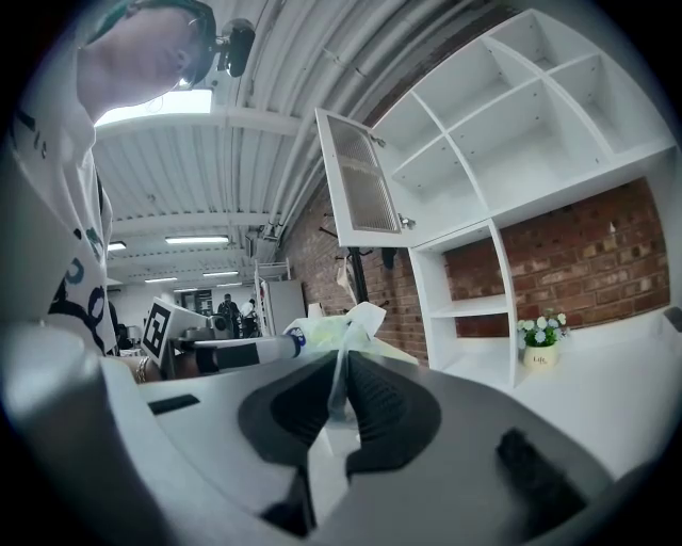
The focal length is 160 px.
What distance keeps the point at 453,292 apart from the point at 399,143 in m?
0.853

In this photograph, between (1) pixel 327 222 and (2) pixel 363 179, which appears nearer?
(2) pixel 363 179

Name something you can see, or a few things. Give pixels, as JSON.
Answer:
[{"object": "wrapper", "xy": [339, 342]}]

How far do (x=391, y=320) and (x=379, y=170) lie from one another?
0.916 meters

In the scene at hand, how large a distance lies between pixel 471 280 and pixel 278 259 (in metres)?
3.922

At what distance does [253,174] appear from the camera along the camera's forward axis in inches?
72.88

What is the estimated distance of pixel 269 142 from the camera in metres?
1.448

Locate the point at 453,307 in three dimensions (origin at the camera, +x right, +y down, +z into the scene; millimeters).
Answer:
(419, 132, 536)

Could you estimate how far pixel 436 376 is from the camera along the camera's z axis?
0.207 ft

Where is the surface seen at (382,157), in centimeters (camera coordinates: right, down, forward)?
(17.4, -51.9, 62.0)

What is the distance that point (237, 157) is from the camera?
59.01 inches

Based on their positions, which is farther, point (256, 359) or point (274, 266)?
point (274, 266)

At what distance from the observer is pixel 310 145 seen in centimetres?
135.0

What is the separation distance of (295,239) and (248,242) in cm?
148.0

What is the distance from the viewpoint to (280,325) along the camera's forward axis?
6.973 ft

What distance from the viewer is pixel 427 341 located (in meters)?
0.530

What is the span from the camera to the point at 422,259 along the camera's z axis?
1.871 feet
